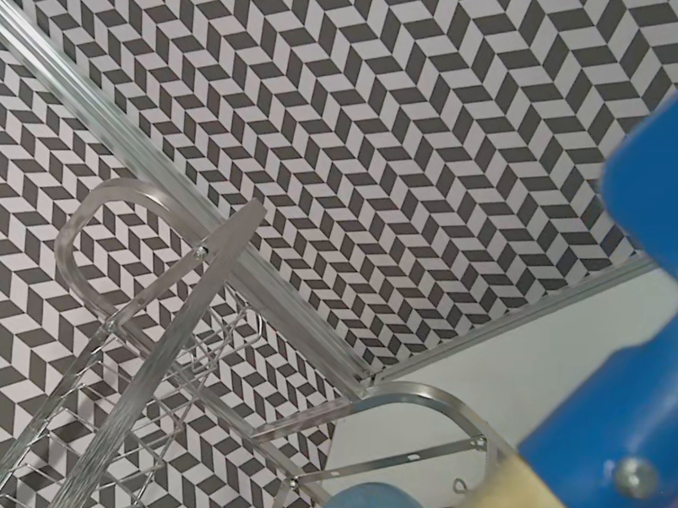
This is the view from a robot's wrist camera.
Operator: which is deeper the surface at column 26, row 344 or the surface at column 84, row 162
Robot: The surface at column 84, row 162.
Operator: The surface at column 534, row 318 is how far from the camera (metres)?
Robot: Approx. 0.636 meters.
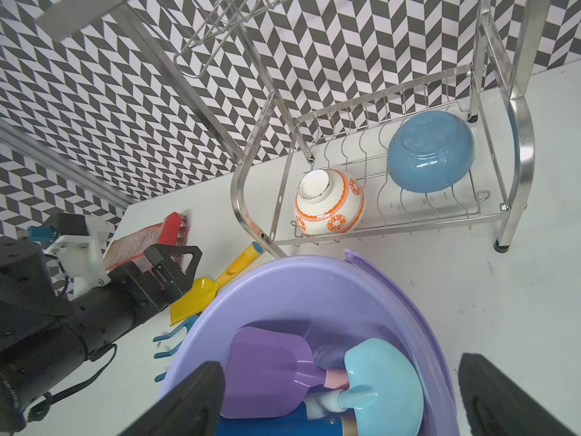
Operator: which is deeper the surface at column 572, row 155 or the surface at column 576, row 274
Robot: The surface at column 572, row 155.
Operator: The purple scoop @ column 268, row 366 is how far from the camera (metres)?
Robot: Approx. 0.236 meters.
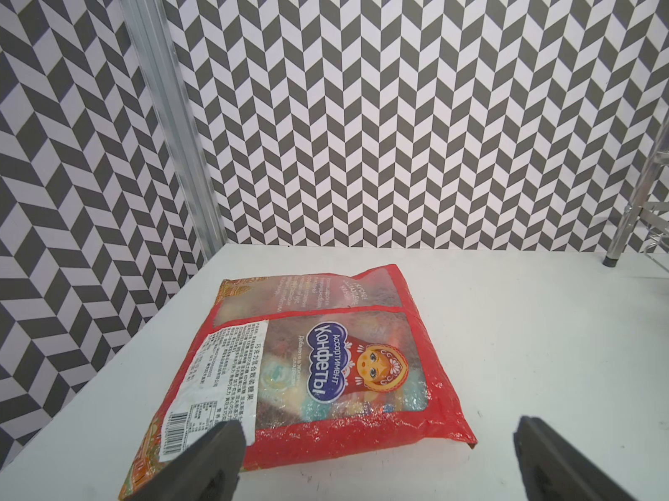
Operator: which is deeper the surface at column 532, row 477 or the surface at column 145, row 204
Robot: The surface at column 145, row 204.
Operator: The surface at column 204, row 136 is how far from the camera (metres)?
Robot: Approx. 0.443 meters.
